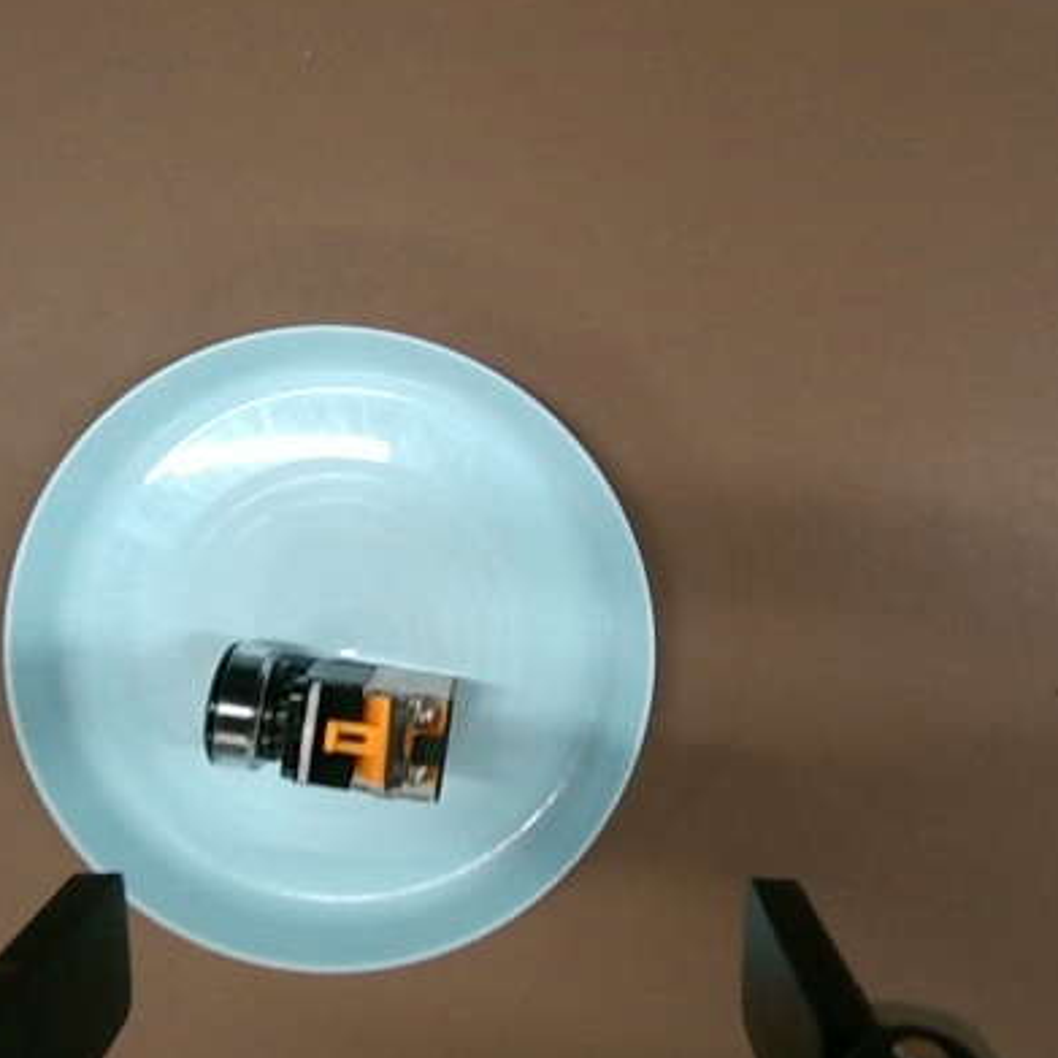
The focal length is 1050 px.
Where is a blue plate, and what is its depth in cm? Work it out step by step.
Pixel: (358, 493)
Endpoints: (6, 649), (653, 649)
Span in pixels = 653 - 6 = 647 px
True span ~ 18.6 cm
Depth = focal length * true span / span in pixels = 1050 * 18.6 / 647 = 30.2 cm
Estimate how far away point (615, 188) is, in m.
0.309
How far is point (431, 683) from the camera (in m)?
0.299
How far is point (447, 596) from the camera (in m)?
0.311
